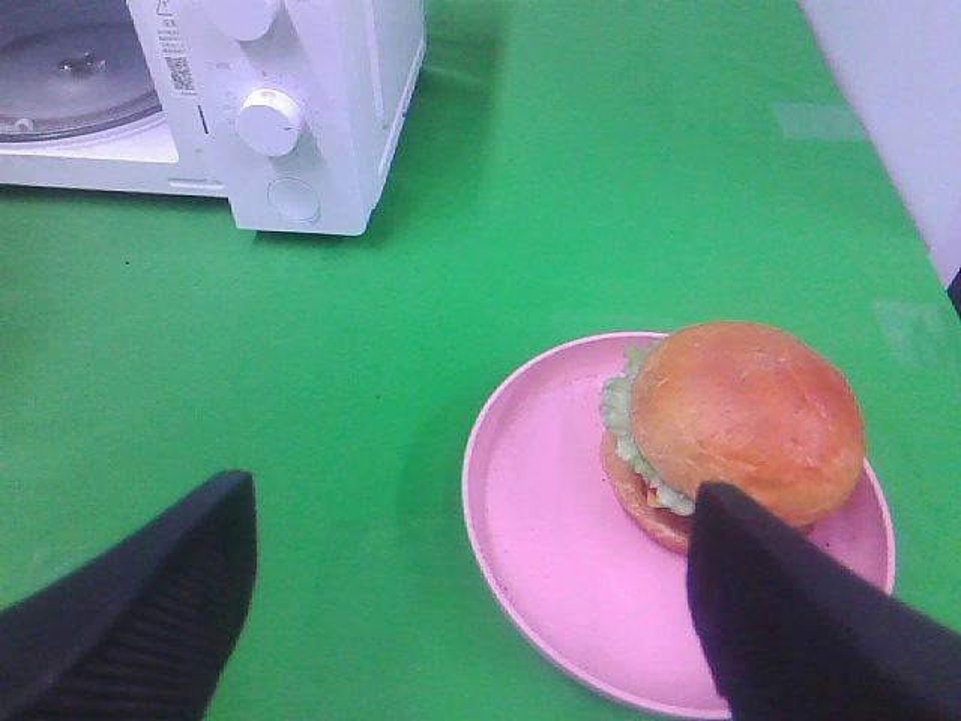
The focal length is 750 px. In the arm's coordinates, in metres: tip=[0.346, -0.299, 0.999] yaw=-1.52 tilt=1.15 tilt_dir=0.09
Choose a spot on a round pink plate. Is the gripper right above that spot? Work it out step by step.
Round pink plate: at (542, 526)
Spot straight below the gripper: below the image
Offset right in the image ≈ 0.022 m
Offset up in the image ≈ 0.136 m
Image right, in the arm's axes = (cos(yaw), sin(yaw)) = (cos(-1.52), sin(-1.52)) = (0.051, -0.999)
Image up, in the arm's axes = (-sin(yaw), cos(yaw)) = (0.999, 0.051)
Move = offset right × image right + offset up × image up = 0.022 × (0.051, -0.999) + 0.136 × (0.999, 0.051) = (0.137, -0.015) m
Goal = tip + move = (0.346, -0.299) + (0.137, -0.015) = (0.483, -0.314) m
Length of the move = √(0.137² + (-0.015)²) = 0.138 m
Lined up (within 0.02 m)? 0.138 ≥ 0.02, so no
